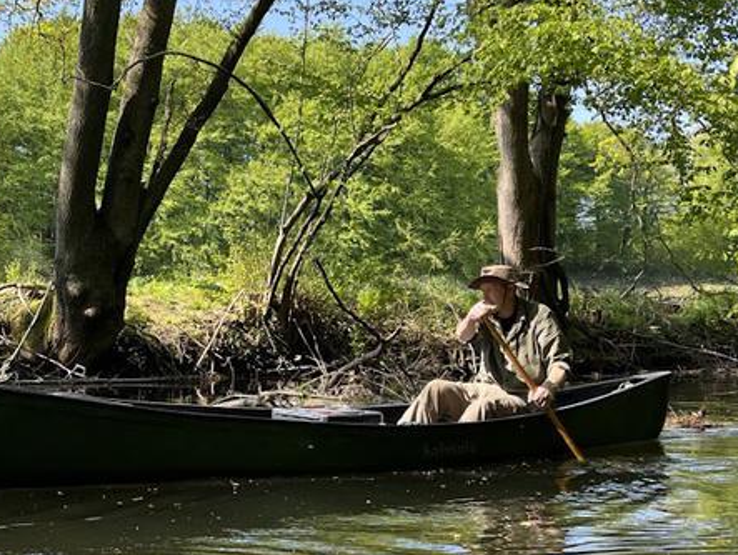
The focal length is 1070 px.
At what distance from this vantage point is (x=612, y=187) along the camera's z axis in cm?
4022

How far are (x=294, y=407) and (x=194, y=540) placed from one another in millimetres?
2913

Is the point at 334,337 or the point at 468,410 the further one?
the point at 334,337

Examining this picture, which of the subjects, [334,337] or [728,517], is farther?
[334,337]

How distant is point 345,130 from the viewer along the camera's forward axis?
15.0m

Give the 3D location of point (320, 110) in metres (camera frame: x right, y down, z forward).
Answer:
(-0.67, -2.21, 14.63)

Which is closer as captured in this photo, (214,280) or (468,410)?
(468,410)

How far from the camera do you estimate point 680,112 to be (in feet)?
42.7

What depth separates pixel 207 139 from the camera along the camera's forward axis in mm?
33625

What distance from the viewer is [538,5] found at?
11.1 meters

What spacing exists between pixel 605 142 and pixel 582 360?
3.60 metres

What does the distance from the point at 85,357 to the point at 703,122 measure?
302 inches

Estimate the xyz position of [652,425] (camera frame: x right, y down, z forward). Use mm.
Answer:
(2442, 1303, 9583)

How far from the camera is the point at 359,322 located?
52.2 ft

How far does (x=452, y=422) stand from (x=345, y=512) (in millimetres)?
1747

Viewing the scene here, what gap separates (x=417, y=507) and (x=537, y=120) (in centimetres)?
971

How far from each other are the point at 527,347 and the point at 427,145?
2537 cm

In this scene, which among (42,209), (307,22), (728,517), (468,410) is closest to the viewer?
(728,517)

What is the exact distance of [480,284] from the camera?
8409 millimetres

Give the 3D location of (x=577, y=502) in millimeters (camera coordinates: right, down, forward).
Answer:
(1281, 1397, 6725)

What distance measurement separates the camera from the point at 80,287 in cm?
1086

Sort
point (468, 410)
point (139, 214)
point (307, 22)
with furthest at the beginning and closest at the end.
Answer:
point (307, 22)
point (139, 214)
point (468, 410)

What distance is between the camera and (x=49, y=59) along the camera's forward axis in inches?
562
